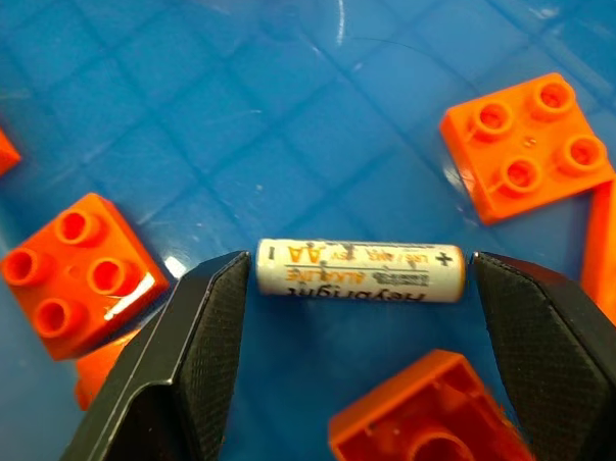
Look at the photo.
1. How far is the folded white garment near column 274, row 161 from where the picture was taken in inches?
not found
